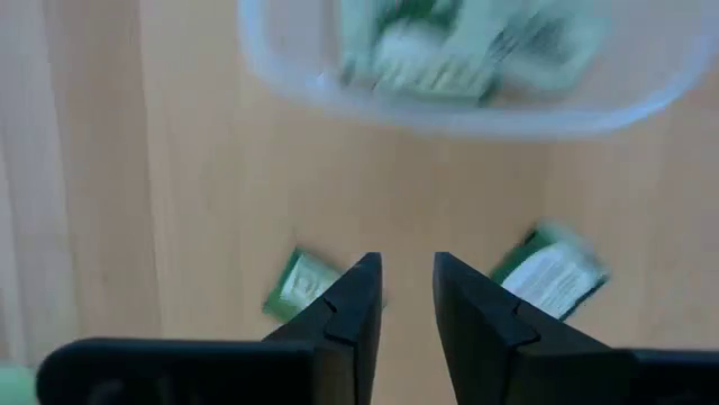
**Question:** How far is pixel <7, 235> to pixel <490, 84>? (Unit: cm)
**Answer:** ~25 centimetres

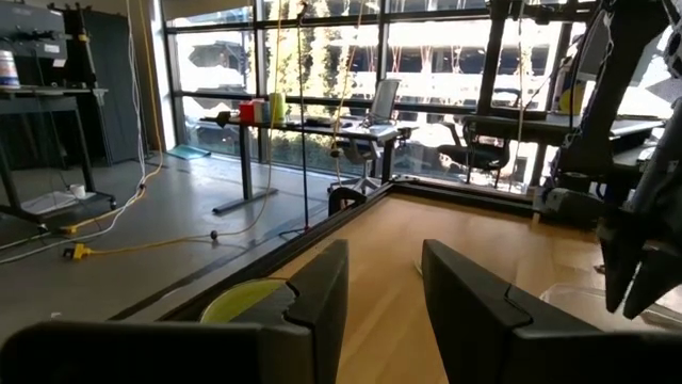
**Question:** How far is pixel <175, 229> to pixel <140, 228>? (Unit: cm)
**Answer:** ~25 centimetres

